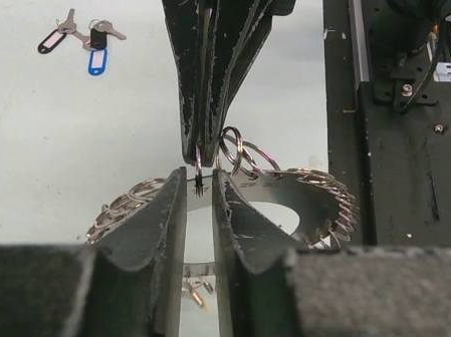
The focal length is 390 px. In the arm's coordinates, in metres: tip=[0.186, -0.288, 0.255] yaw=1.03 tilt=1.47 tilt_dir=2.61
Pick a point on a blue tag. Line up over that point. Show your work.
Blue tag: pixel (99, 55)
Going straight down, the gripper lands at: (224, 299)
Error right in the image ≈ -0.154 m
Error up in the image ≈ 0.304 m
Image right, in the arm's axes = (cos(yaw), sin(yaw)) = (cos(1.03), sin(1.03)) = (0.515, 0.857)
Image up, in the arm's axes = (-sin(yaw), cos(yaw)) = (-0.857, 0.515)
Move = error right * image right + error up * image up = -0.154 * (0.515, 0.857) + 0.304 * (-0.857, 0.515) = (-0.340, 0.025) m
New position = tip + move = (0.186, -0.288) + (-0.340, 0.025) = (-0.154, -0.263) m
Distance to move = sqrt((-0.340)^2 + 0.025^2) = 0.341 m
Lined up before the move (within 0.02 m)? 0.341 >= 0.02, so no
